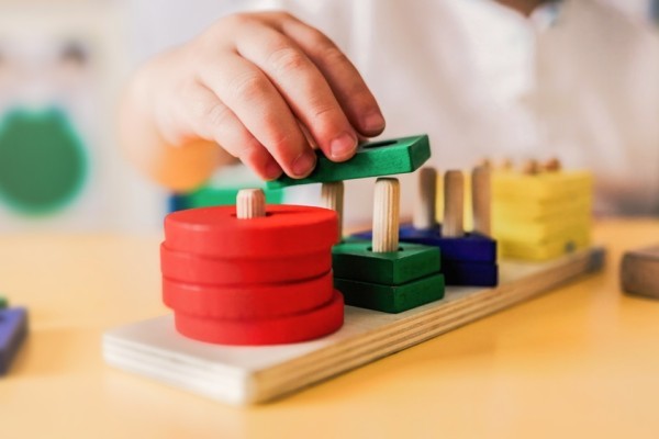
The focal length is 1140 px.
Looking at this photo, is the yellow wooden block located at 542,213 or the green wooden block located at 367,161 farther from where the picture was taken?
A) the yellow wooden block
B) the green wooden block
A)
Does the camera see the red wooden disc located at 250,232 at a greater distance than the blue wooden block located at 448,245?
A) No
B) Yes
A)
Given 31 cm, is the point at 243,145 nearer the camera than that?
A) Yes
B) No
B)
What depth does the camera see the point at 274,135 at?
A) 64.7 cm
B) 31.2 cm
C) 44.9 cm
C)
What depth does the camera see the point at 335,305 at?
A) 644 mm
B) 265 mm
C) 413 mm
C)
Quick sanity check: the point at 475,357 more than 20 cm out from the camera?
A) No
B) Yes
B)
